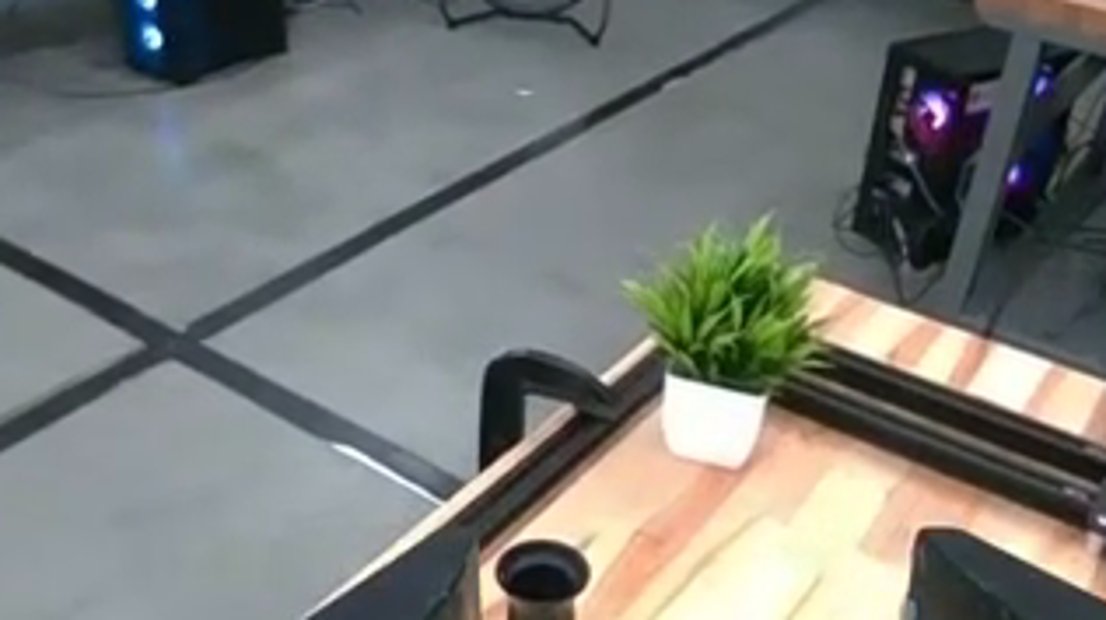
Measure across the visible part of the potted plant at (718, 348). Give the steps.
Actual size ≈ 9.9 cm
Endpoints: (667, 362), (813, 325)
Apparent size = sqrt((813 - 667)^2 + (362 - 325)^2) = 151 px
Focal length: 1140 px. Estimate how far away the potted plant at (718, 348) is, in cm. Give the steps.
Depth = focal length * actual size / apparent size = 1140 * 9.9 / 151 = 74.7 cm
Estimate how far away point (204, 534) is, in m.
2.00
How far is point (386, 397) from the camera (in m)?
2.37
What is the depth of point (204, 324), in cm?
255.1
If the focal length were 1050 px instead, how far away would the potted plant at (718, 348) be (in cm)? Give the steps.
Depth = focal length * actual size / apparent size = 1050 * 9.9 / 151 = 68.8 cm
